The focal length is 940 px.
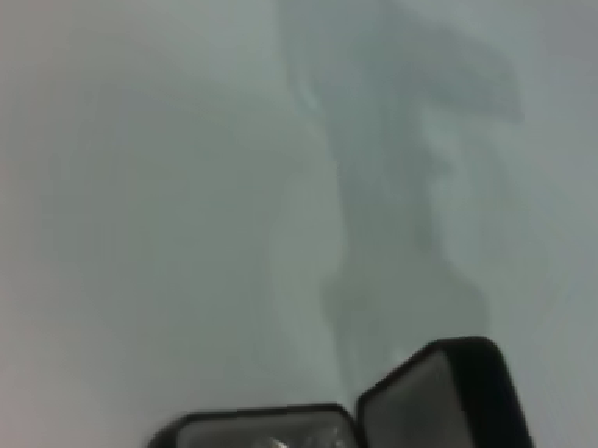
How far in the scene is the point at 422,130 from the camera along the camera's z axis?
40.9cm

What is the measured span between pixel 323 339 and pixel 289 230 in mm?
39

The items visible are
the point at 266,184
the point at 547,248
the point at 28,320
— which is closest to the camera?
the point at 28,320

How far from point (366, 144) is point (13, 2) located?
0.148 meters

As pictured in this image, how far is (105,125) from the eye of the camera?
0.279m

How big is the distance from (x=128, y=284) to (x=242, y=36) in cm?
12.2

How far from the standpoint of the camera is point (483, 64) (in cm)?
48.1

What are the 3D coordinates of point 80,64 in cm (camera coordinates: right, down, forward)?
(-6.4, -4.7, 28.3)

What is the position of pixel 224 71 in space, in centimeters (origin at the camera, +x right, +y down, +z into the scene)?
(-2.6, -5.3, 32.8)

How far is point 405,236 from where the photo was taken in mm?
365

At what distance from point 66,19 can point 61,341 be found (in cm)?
10.2

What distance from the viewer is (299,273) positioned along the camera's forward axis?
31.1cm

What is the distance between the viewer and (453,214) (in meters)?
0.397

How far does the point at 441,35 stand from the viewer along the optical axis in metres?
0.460

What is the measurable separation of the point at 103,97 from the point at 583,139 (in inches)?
13.01

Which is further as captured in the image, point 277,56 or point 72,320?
point 277,56

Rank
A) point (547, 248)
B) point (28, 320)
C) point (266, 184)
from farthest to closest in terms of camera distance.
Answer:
point (547, 248)
point (266, 184)
point (28, 320)

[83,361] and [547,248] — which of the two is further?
[547,248]

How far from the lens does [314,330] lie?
0.305m

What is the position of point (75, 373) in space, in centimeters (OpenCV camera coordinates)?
(-5.5, 3.7, 23.8)

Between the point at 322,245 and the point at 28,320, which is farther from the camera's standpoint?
the point at 322,245

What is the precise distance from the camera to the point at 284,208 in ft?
1.051

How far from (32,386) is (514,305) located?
0.771ft
